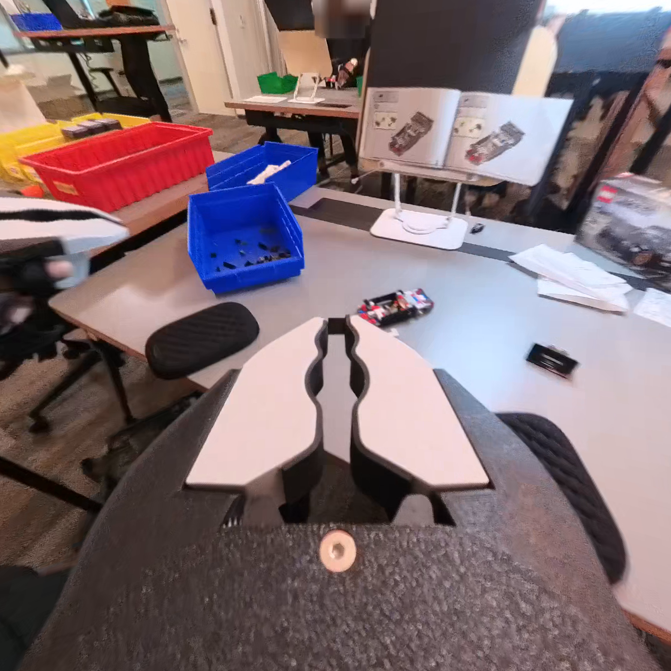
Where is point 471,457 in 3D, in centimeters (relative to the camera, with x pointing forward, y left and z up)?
(6.8, -3.1, -2.8)

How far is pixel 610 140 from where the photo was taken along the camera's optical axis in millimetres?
1587

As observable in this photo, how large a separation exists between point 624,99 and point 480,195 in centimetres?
98.7

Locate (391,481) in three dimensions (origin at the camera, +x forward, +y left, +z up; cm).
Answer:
(6.7, -1.3, -3.3)

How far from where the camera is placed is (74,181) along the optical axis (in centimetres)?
71.5

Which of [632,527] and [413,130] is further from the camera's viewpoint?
[413,130]

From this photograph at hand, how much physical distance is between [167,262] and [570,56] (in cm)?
91.7

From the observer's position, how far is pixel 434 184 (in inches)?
110.11

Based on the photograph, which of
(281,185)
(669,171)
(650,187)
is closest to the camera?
(650,187)

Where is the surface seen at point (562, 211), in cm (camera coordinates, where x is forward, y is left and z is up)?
(193.7, -146.3, 79.3)

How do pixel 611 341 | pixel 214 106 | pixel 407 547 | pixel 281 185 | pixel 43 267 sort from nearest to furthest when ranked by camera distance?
pixel 407 547, pixel 43 267, pixel 611 341, pixel 281 185, pixel 214 106

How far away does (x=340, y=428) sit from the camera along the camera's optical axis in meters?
0.414

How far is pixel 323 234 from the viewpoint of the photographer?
31.08 inches

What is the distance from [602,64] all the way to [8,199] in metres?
0.894

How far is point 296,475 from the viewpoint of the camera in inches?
2.72

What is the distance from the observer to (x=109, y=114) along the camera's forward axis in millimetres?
1118

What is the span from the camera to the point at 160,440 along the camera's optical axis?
7.3 centimetres

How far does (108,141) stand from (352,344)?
1.206 meters

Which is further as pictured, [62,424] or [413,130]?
[62,424]

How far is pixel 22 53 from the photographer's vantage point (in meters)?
4.821

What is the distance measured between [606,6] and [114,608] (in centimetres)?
90.5

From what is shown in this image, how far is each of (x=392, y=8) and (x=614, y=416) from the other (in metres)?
0.789
